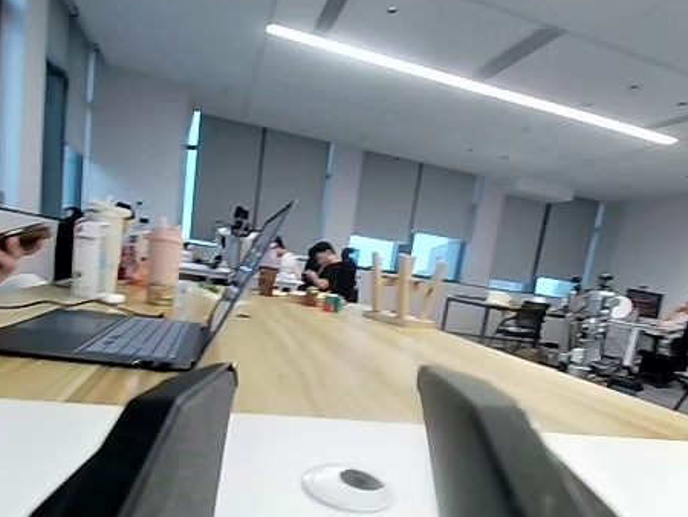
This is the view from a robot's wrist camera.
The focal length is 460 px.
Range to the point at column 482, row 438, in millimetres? About 66 mm.
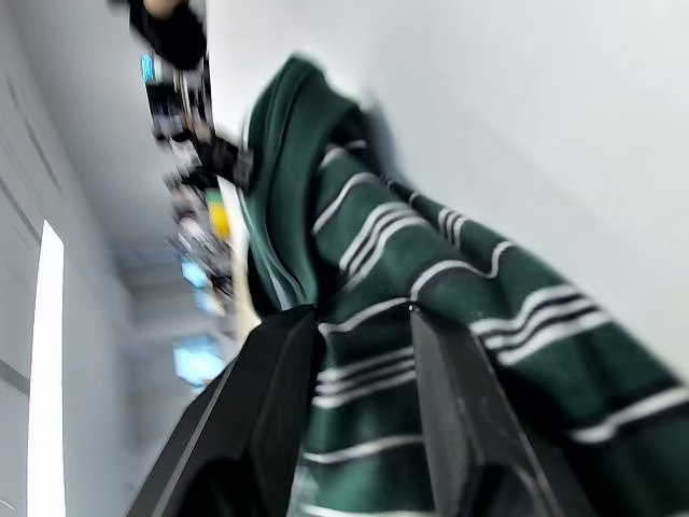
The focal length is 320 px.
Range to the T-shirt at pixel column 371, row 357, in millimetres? About 98 mm.
